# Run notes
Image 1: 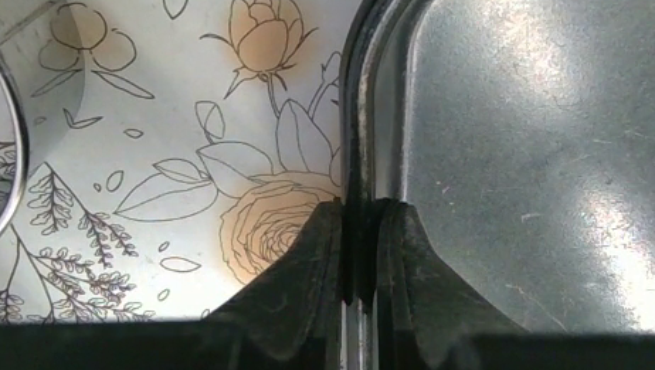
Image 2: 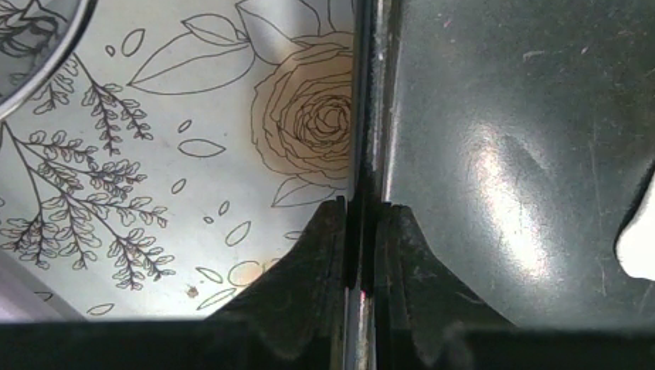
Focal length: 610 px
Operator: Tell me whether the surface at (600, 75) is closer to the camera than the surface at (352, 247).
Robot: No
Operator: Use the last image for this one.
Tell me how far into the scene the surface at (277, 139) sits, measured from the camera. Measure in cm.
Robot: Maybe 14.3 centimeters.
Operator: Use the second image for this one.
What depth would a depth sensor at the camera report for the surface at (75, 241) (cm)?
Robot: It's about 14.7 centimeters away.
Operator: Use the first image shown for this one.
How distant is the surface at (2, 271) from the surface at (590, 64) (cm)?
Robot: 15.4 centimeters
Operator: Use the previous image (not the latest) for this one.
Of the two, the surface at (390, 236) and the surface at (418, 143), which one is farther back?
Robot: That's the surface at (418, 143).
